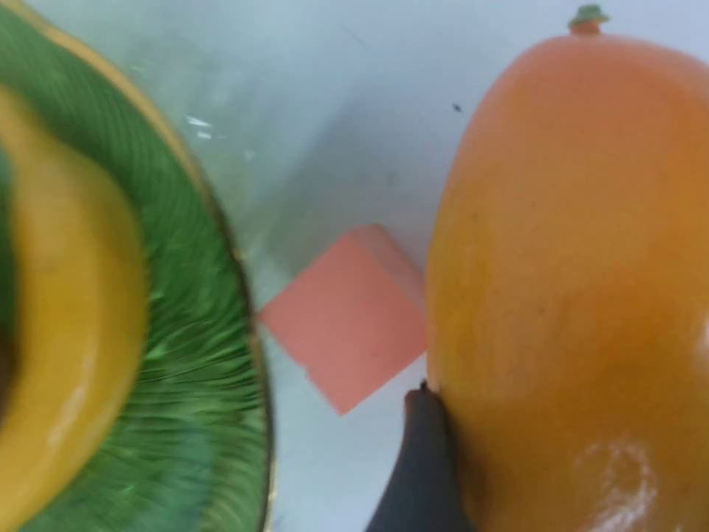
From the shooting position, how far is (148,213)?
202 mm

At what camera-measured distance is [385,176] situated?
197mm

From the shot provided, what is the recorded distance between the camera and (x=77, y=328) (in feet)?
0.60

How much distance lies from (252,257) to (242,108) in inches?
1.80

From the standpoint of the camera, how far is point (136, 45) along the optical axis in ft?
0.69

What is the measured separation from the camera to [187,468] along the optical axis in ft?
0.72

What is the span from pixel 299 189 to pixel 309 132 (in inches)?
0.68

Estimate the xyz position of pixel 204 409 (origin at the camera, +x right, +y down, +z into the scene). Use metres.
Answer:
(-0.049, 0.047, 0.215)

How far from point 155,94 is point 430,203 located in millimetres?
94

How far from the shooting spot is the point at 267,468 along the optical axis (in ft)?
0.63

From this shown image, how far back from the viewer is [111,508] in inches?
9.21

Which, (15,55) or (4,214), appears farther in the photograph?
(4,214)

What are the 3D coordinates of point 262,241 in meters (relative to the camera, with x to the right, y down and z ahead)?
(-0.029, -0.008, 0.210)

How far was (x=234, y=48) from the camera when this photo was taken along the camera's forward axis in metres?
0.20

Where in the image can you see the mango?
(605, 258)

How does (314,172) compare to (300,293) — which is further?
(314,172)

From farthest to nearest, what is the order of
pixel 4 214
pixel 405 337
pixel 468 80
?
1. pixel 4 214
2. pixel 468 80
3. pixel 405 337

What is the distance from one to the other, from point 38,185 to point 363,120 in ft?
0.31
